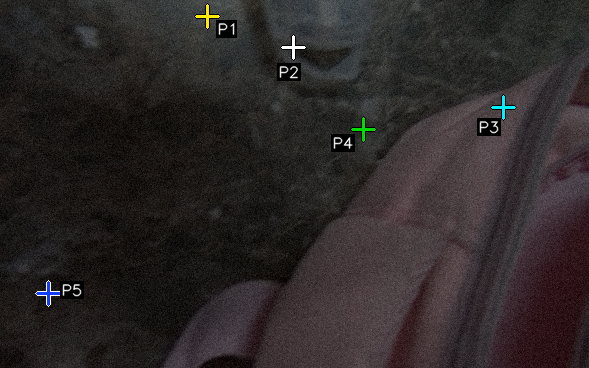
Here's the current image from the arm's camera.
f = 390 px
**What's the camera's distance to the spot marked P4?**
about 16.7 centimeters

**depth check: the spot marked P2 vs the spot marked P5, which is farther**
the spot marked P2

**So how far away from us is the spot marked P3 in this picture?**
about 13.8 centimeters

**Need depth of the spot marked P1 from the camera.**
about 14.6 centimeters

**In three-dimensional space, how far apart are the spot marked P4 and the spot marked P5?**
about 12.7 centimeters

